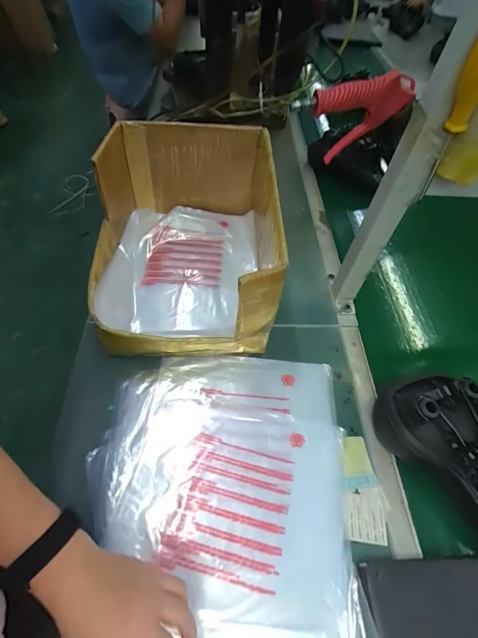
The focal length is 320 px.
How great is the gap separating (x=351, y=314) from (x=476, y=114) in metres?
0.381

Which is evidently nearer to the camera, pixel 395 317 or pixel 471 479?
pixel 471 479

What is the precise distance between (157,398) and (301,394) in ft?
0.827

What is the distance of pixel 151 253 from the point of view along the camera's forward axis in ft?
2.378

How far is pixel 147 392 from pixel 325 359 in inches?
13.11

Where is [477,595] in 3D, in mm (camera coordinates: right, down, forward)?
(304, 353, 411)

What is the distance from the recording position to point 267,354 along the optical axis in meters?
0.620

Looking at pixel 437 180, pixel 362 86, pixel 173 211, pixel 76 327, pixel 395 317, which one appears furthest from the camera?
pixel 76 327

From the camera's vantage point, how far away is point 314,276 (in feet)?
2.393

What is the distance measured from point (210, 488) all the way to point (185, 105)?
39.42 inches

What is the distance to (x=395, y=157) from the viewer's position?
44.5cm

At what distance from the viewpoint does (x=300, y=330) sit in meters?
0.655

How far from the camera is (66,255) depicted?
164.1cm

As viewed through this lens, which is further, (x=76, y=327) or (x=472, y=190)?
(x=76, y=327)

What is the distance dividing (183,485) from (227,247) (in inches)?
19.59

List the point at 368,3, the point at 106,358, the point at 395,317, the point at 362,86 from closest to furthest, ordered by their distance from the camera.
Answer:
the point at 362,86 → the point at 106,358 → the point at 395,317 → the point at 368,3

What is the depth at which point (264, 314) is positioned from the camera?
19.62 inches

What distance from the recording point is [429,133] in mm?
390

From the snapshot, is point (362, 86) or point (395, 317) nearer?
point (362, 86)

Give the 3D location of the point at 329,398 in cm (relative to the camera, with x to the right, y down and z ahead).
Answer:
(16.2, 14.1, 57.2)

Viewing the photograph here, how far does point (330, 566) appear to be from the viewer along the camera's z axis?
1.416 feet

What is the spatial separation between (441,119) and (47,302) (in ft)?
5.248

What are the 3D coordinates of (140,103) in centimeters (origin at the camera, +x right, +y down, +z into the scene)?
(-42.1, -91.9, 137.2)
